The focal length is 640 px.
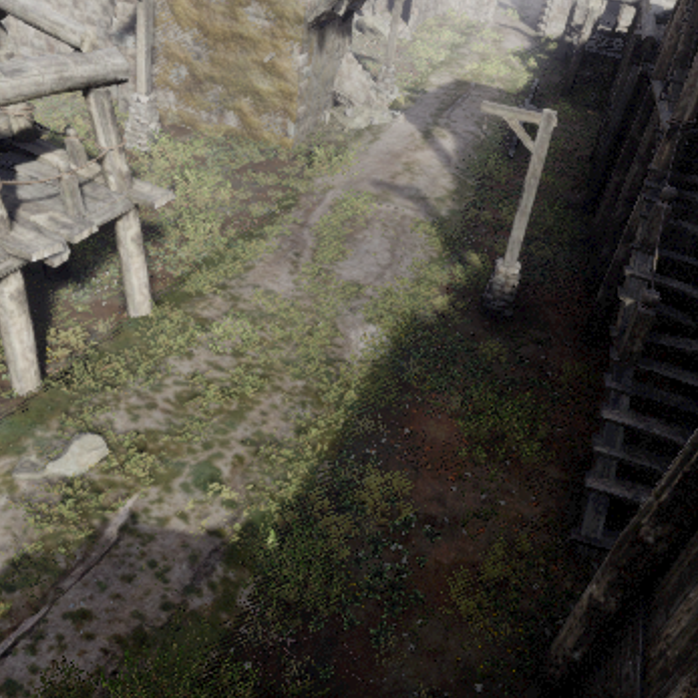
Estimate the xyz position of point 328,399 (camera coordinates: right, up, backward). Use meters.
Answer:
(-0.28, -0.82, -11.89)

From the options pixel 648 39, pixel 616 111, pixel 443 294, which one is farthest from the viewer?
pixel 616 111

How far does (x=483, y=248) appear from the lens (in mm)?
17161

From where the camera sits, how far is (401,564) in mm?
9540

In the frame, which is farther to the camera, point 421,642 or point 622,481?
point 622,481

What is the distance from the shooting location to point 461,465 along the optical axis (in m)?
11.0

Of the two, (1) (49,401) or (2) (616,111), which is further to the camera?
(2) (616,111)

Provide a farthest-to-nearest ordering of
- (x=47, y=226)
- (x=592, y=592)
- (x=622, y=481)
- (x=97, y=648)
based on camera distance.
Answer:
(x=47, y=226) > (x=622, y=481) > (x=97, y=648) > (x=592, y=592)

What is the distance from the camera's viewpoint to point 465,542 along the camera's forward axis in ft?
32.4

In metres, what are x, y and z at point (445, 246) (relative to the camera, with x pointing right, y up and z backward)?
(2.63, 2.79, -16.93)

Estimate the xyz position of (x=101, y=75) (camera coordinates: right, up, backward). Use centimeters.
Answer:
(-399, 452, -1066)

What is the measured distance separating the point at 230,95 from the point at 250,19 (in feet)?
8.26

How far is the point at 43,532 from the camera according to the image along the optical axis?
9.43m

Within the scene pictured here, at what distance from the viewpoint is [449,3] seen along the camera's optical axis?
37724mm

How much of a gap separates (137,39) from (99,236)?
665cm

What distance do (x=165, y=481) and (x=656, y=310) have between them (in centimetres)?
830

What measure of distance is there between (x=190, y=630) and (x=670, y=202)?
9564mm

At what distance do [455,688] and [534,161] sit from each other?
9.25 meters

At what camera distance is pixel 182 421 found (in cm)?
1113

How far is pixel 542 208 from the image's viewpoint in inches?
739

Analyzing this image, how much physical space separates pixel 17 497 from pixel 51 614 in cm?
189

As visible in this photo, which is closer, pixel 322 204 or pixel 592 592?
pixel 592 592

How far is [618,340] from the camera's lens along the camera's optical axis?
10.5 metres
